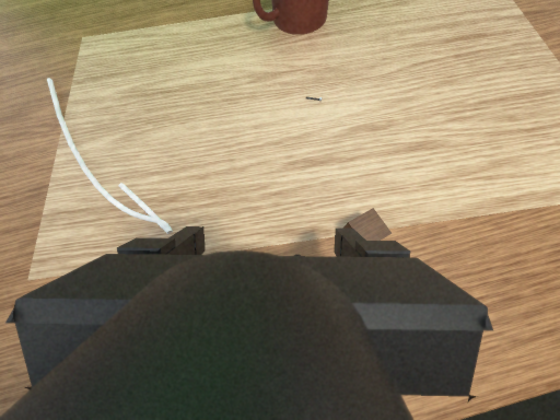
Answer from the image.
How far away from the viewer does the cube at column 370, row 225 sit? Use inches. Approximately 8.0 inches.
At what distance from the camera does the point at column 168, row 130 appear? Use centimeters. 28.4 centimeters or so.
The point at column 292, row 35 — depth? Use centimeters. I'd estimate 32.7 centimeters.
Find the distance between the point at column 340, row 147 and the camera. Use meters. I'd say 0.263 meters.
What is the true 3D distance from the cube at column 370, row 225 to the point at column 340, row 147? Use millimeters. About 107 millimeters.
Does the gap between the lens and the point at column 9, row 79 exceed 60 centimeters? no
